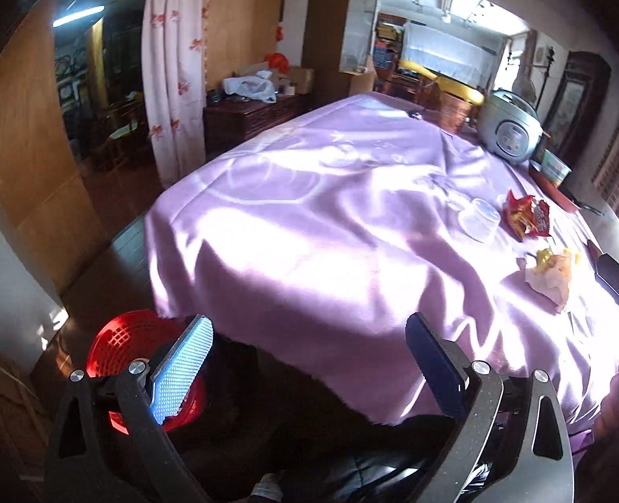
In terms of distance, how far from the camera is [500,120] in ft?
1.496

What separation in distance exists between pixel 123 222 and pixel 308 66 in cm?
220.0

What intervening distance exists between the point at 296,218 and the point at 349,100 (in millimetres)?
563

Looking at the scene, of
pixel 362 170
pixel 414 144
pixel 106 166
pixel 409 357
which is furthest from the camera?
pixel 106 166

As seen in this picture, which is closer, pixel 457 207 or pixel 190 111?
pixel 457 207

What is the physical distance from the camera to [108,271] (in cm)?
101.5

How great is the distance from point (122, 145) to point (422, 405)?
3.130 m

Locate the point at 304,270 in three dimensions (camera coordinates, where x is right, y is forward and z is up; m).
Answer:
(-0.004, 0.175, -0.013)

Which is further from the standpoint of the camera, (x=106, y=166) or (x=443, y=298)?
(x=106, y=166)

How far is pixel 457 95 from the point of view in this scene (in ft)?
1.610

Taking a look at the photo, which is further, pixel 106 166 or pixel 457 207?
pixel 106 166

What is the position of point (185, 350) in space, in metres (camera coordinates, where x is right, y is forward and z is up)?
(-0.049, 0.082, -0.040)

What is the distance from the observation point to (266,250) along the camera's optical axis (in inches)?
7.21

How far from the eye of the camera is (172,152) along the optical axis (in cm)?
147.4

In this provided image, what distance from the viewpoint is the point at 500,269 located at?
0.705 ft

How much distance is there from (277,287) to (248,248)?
0.130 ft

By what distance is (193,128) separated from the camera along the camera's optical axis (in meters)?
1.512

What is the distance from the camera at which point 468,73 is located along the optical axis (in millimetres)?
3022

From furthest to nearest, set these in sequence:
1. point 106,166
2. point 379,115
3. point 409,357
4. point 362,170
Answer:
point 106,166
point 379,115
point 362,170
point 409,357

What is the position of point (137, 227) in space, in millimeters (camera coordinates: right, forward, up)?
(-1107, 1277, 152)

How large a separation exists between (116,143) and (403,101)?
2837mm

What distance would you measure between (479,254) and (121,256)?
1549 millimetres

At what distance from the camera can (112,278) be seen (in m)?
0.992
